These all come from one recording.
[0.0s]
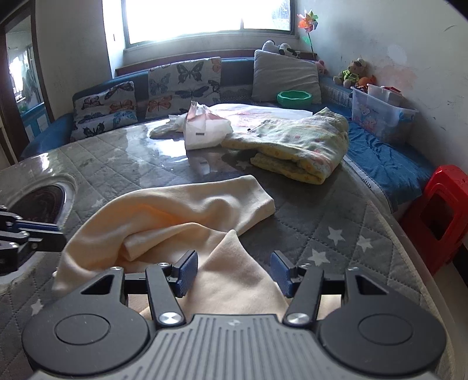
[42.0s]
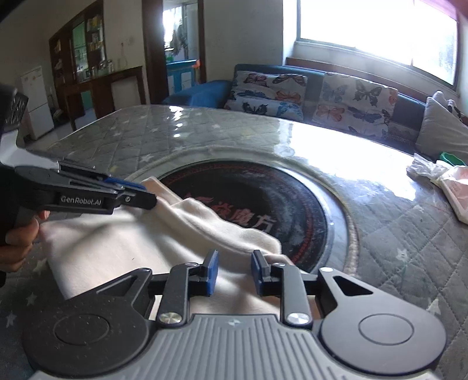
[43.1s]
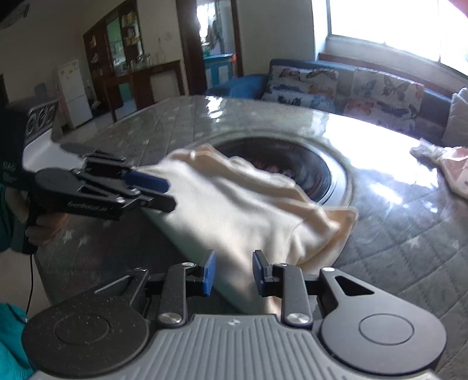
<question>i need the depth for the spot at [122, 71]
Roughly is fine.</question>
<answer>The depth is 140 in.</answer>
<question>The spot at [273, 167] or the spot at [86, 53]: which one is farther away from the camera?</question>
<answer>Looks like the spot at [86, 53].</answer>
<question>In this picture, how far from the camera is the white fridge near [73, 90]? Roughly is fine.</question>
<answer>About 117 in.</answer>
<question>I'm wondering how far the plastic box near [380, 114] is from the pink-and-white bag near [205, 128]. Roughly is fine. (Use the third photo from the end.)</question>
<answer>About 48 in apart.</answer>
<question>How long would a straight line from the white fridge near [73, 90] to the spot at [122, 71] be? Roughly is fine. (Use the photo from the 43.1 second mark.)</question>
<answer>~45 in</answer>
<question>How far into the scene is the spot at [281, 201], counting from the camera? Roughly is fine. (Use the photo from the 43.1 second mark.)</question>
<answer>Depth: 9 in.</answer>
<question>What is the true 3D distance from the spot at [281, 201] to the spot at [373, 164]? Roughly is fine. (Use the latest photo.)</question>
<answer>Straight line: 9 in.</answer>
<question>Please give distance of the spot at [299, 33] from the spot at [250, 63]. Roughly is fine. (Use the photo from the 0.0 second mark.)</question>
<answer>45 in or so.</answer>
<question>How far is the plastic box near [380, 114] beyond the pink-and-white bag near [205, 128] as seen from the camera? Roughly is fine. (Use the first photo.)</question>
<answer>Roughly 26 in.</answer>
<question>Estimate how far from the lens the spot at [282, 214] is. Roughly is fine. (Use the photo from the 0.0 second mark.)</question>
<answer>10 in, roughly.</answer>
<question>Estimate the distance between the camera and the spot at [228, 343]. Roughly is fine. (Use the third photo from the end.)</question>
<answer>Maybe 2 in.</answer>
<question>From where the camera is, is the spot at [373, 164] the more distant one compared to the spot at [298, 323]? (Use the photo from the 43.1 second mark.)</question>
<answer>Yep</answer>
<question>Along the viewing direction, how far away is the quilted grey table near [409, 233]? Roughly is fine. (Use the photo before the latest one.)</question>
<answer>Its depth is about 8 in.</answer>
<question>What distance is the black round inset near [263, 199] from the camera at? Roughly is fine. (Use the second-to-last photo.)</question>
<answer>The camera is 10 in from the black round inset near [263, 199].</answer>
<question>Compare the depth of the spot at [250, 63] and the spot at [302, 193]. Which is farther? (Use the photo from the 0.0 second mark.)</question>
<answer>The spot at [250, 63], it's more distant.</answer>
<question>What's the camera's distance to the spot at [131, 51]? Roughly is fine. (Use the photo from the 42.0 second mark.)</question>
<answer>Somewhere near 80 in.</answer>
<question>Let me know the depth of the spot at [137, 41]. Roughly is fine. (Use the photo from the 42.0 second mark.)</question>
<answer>The depth is 76 in.</answer>
